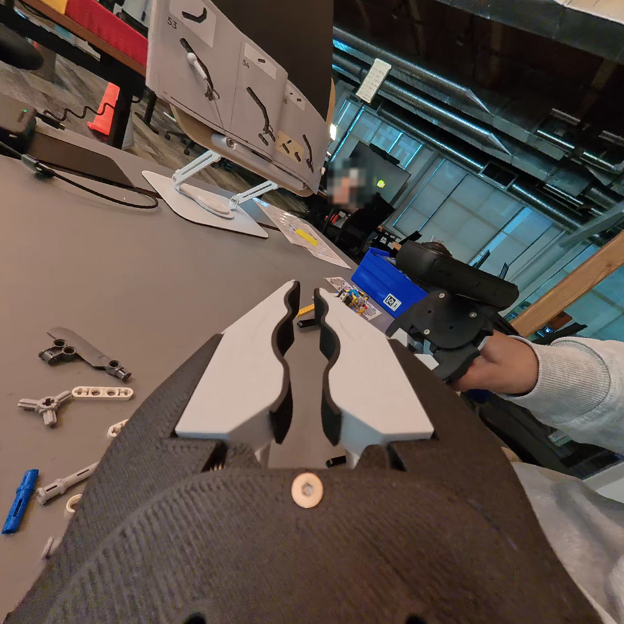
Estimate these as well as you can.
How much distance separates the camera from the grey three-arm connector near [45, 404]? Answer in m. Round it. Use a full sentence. Looking through the camera, the grey three-arm connector near [45, 404] is about 0.15 metres away.
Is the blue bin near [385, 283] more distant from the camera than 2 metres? nope
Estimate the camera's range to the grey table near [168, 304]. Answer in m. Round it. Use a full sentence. The distance from the camera to the grey table near [168, 304] is 0.27 metres.
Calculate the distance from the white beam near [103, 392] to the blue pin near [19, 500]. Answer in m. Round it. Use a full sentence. As the crow flies, the white beam near [103, 392] to the blue pin near [19, 500] is 0.06 metres.
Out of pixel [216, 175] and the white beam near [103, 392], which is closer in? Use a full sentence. Looking at pixel [216, 175] and the white beam near [103, 392], what sits nearer the lens is the white beam near [103, 392].
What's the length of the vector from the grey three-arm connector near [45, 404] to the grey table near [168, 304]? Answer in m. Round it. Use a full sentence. The grey three-arm connector near [45, 404] and the grey table near [168, 304] are 0.13 metres apart.
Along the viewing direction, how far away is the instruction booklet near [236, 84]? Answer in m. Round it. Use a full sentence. The instruction booklet near [236, 84] lies at roughly 0.36 metres from the camera.
